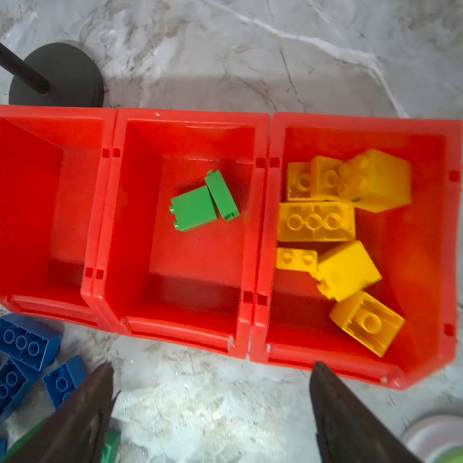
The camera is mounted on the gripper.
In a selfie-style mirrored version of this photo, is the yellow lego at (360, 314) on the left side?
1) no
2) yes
2) yes
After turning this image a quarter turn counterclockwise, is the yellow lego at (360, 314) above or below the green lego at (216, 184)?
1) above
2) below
1) above
